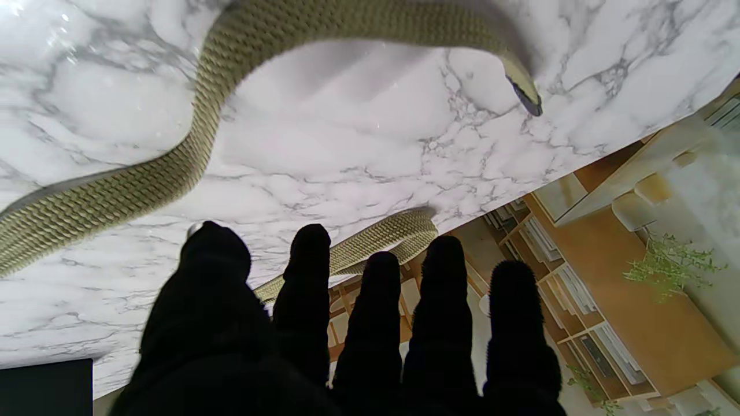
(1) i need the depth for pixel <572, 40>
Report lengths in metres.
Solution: around 0.218 m
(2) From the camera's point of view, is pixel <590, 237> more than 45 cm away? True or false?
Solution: true
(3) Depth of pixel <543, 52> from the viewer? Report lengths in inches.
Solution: around 8.6 in
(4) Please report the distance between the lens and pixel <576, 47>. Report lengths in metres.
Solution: around 0.226 m
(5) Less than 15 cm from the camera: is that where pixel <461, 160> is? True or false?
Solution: false
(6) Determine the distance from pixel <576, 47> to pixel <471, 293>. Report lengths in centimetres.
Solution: around 54.2 cm
